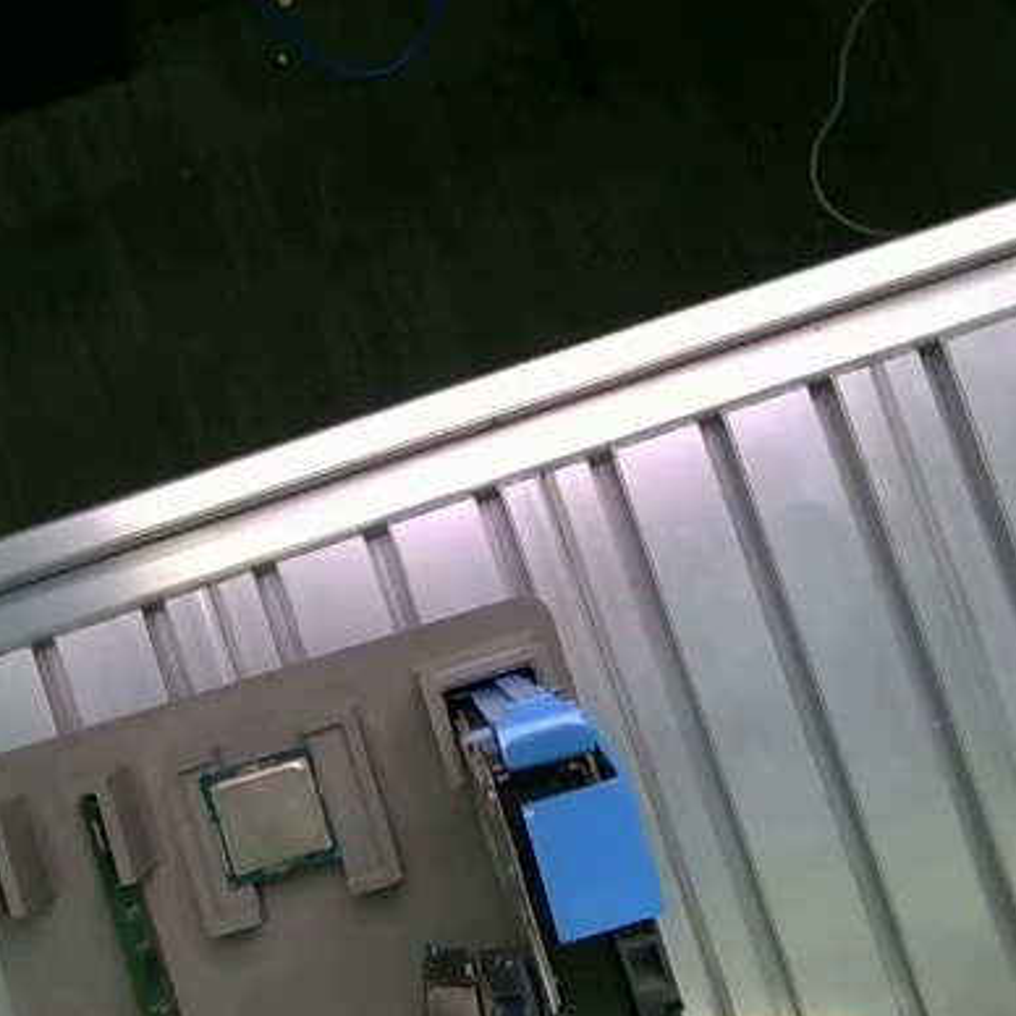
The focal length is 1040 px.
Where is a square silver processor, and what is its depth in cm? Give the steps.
Position in the image: (265, 805)
Edge pixels: (255, 765), (286, 873)
Span in pixels = √((286 - 255)² + (873 - 765)²) = 112 px
Real span ≈ 3.6 cm
Distance from the camera = focal length · real span / span in pixels = 1040 · 3.6 / 112 = 33.4 cm
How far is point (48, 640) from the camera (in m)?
0.352
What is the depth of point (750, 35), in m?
1.191
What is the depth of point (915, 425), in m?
0.350
